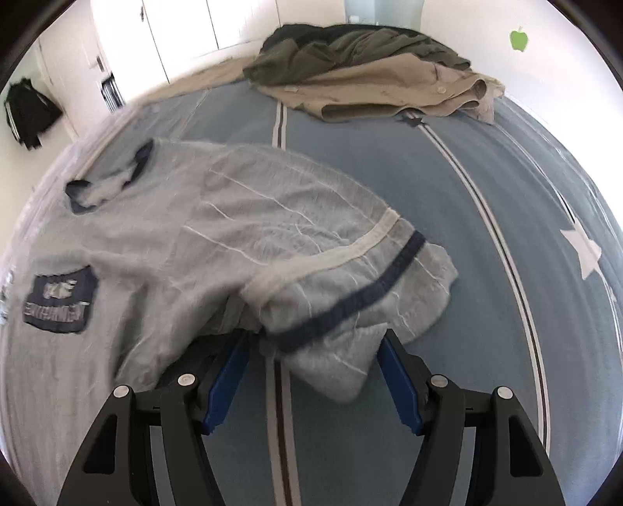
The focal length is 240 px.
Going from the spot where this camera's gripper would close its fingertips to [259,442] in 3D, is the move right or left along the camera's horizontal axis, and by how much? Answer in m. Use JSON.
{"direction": "left", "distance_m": 0.030}

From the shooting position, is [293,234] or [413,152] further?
[413,152]

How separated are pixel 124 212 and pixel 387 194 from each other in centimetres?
25.8

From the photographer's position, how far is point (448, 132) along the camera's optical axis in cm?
23.5

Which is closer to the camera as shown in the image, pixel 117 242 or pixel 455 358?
pixel 455 358

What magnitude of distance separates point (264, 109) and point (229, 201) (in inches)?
9.62

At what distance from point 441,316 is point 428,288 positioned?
2.2 cm

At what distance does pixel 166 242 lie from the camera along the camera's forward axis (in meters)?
0.147

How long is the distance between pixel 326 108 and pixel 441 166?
0.156 m

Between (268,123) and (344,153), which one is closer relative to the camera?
(344,153)

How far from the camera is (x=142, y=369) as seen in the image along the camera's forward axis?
0.356ft

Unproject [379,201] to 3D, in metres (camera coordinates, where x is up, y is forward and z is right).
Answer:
(0.045, 0.148, 0.044)

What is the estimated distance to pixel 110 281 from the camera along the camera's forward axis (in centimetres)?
14.1

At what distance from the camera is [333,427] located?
0.110 m

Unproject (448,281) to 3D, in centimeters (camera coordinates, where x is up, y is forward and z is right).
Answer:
(-0.7, 13.2, 8.4)

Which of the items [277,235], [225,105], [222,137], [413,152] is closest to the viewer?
[277,235]

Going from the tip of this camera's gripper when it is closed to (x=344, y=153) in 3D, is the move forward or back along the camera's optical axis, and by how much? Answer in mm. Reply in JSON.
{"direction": "forward", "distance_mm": 84}

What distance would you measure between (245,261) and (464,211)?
176mm

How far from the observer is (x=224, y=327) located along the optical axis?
0.115 m

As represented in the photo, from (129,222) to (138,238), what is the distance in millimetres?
41

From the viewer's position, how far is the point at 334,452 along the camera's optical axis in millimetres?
103

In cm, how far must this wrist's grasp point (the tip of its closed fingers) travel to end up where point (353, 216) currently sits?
7.6

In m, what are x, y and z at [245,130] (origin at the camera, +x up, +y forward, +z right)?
(0.177, 0.260, -0.084)

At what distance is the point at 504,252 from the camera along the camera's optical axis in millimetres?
148

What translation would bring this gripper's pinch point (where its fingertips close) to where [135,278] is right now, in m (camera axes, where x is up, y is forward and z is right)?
(0.031, 0.008, -0.126)

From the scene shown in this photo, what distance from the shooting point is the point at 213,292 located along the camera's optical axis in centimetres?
10.5

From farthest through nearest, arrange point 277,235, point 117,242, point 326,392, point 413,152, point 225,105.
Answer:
point 225,105
point 413,152
point 117,242
point 277,235
point 326,392
